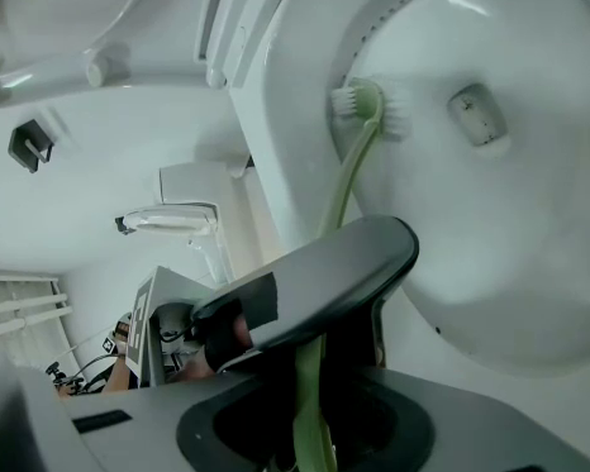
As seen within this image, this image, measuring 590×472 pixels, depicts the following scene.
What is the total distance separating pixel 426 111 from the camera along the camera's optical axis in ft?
0.731

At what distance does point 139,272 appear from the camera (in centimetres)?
197.1

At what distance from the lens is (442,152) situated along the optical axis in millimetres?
226

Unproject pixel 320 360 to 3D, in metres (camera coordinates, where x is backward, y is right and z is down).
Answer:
(-0.086, 0.013, 0.064)

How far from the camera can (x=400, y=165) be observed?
22.6cm

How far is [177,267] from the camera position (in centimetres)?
212.2

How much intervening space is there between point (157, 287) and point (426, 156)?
1.065 ft

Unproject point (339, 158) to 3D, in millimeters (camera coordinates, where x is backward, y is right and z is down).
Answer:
(-219, 51, -92)

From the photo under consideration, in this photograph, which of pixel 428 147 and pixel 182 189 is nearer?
pixel 428 147

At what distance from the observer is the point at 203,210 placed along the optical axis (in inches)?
34.47

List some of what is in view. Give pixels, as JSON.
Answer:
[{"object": "brush", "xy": [360, 103]}, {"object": "bowl", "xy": [538, 210]}]

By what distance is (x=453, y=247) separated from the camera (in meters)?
0.190

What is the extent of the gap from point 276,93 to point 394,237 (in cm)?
20.4

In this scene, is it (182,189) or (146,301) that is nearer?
(146,301)

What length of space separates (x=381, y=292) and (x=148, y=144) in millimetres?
1115

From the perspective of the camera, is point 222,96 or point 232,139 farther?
point 232,139

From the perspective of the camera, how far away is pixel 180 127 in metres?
0.768

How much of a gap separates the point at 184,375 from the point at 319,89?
0.295 metres
